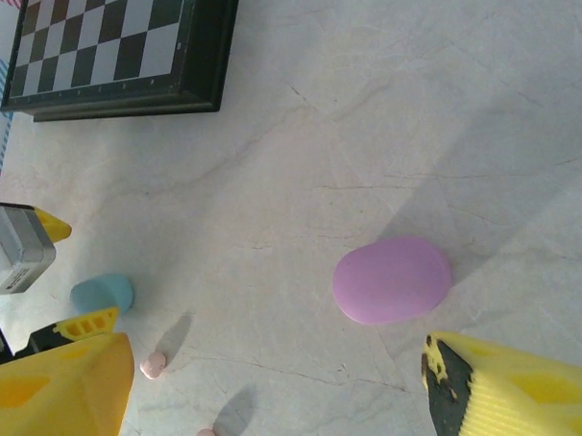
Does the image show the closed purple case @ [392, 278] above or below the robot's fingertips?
Above
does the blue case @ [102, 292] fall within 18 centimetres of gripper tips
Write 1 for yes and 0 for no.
0
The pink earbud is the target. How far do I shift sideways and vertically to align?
Left 9.7 centimetres; down 17.4 centimetres
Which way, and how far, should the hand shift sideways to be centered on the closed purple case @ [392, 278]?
Right 5.9 centimetres
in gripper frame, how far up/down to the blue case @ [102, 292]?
Down 13.7 centimetres
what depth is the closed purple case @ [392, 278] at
Approx. 18.9 centimetres
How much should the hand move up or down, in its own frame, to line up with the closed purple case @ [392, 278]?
Down 4.2 centimetres
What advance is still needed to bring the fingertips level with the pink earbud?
Approx. 14.9 centimetres
